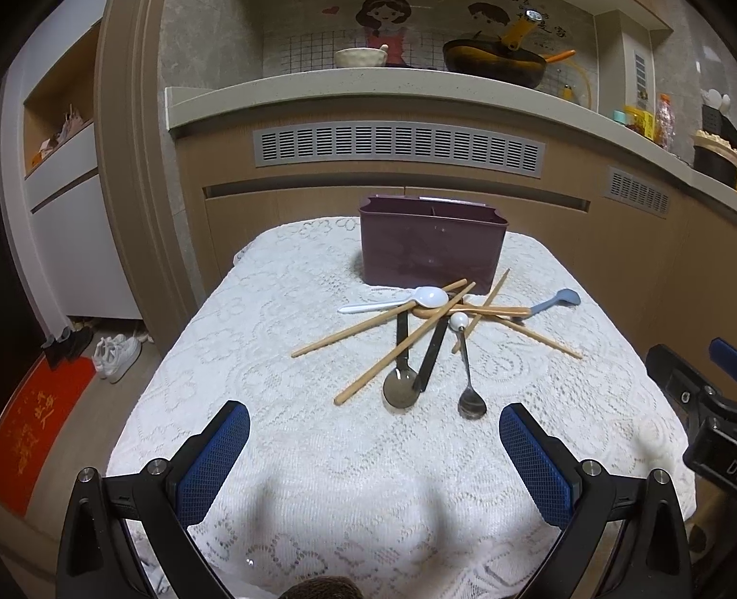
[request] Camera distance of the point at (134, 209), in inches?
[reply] ~18 inches
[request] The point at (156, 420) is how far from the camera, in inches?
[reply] ~8 inches
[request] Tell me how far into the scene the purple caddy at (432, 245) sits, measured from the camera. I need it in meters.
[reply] ~0.35 meters
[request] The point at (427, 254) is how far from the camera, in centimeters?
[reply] ~36 centimeters
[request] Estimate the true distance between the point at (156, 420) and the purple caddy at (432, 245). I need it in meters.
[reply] ~0.36 meters
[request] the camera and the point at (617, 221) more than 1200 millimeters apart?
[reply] No
